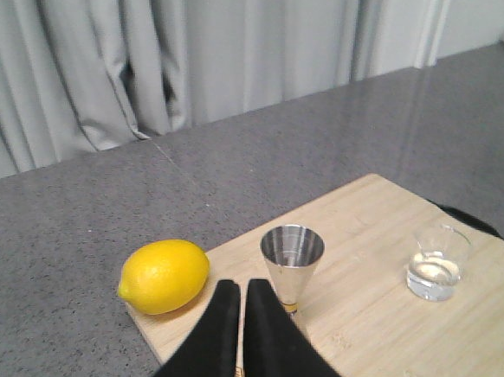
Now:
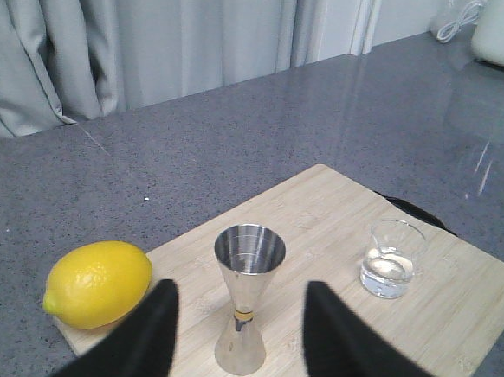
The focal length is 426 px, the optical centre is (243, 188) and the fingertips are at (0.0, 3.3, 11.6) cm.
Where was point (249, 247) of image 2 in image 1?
[292, 245]
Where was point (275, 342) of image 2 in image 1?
[320, 335]
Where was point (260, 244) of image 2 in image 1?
[301, 242]
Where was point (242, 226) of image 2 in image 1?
[285, 227]
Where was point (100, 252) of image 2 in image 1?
[166, 249]
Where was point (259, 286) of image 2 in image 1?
[301, 280]
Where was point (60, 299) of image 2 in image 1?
[131, 287]
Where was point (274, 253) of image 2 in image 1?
[313, 250]
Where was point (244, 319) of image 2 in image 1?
[289, 310]
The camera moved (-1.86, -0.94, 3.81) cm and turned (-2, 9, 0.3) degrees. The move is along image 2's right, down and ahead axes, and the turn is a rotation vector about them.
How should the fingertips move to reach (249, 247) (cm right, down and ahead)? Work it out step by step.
In image 1: (292, 245)
Lens distortion: small
Corrected for the turn = (292, 245) rotated by (2, -9, -0.3) degrees = (225, 230)
Parallax in x = 225 - 249 = -24 px
Pixels from centre = 225 - 243 = -18 px
Depth = (focal length * move right - pixels from centre * move ahead) / parallax = (426 * (-1.86) - (-18) * 3.81) / (-24) = (-792.36 - (-68.58)) / (-24) = -723.78 / (-24) = 30.2 cm
Right of the camera = (x - centre x) * depth / focal length = (249 - 243) * 30.2 / 426 = 0.4 cm
Down from the camera = (y - centre y) * depth / focal length = (247 - 188) * 30.2 / 426 = 4.2 cm
Offset = (right, down, depth) - fingertips = (0.4, 4.2, 30.2) - (0.0, 3.3, 11.6) = (0.4, 0.9, 18.6) cm
Between the fingers? no
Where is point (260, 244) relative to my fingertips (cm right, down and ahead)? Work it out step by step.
In image 1: (301, 242)
Lens distortion: small
Corrected for the turn = (301, 242) rotated by (2, -9, -0.3) degrees = (234, 226)
Parallax in x = 234 - 260 = -26 px
Pixels from centre = 234 - 243 = -9 px
Depth = (focal length * move right - pixels from centre * move ahead) / parallax = (426 * (-1.86) - (-9) * 3.81) / (-26) = (-792.36 - (-34.29)) / (-26) = -758.07 / (-26) = 29.2 cm
Right of the camera = (x - centre x) * depth / focal length = (260 - 243) * 29.2 / 426 = 1.2 cm
Down from the camera = (y - centre y) * depth / focal length = (244 - 188) * 29.2 / 426 = 3.8 cm
Offset = (right, down, depth) - fingertips = (1.2, 3.8, 29.2) - (0.0, 3.3, 11.6) = (1.2, 0.5, 17.6) cm
Between the fingers? no
